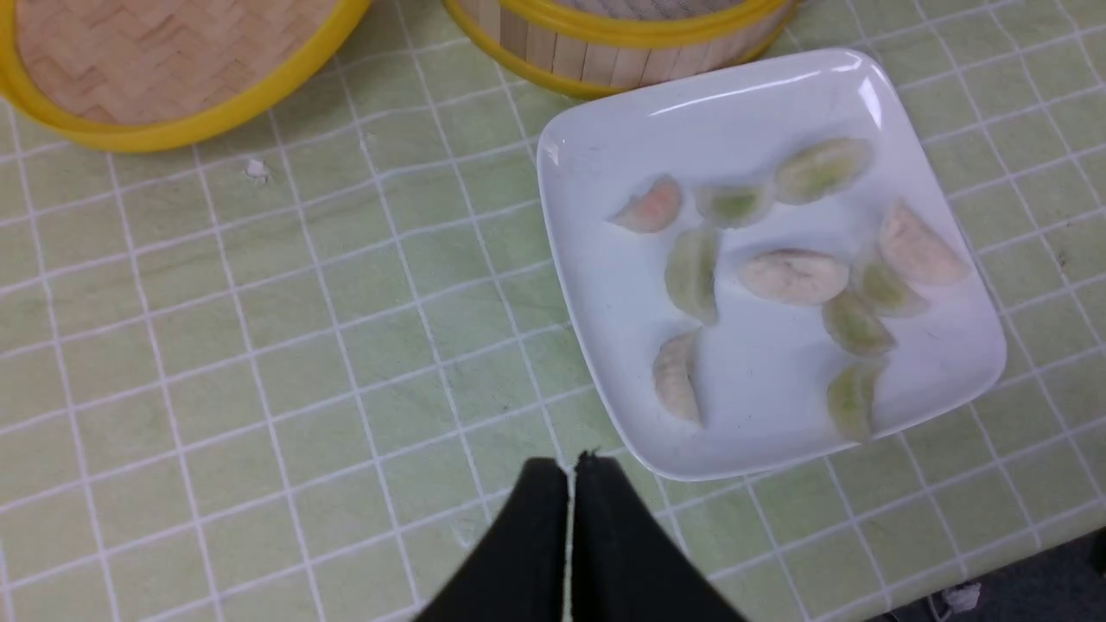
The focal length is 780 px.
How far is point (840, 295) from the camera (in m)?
0.457
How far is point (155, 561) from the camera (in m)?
0.404
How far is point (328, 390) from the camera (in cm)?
43.4
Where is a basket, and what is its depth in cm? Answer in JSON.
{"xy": [593, 48], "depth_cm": 44.4}
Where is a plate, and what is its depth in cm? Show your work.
Pixel: (708, 126)
Opposite edges: (711, 73), (816, 455)
Size in the image = sqrt((816 - 711)**2 + (455 - 73)**2) = 396 px
Real size ~ 23.6 cm
Depth = focal length * real size / size in the image = 780 * 23.6 / 396 = 46.5 cm
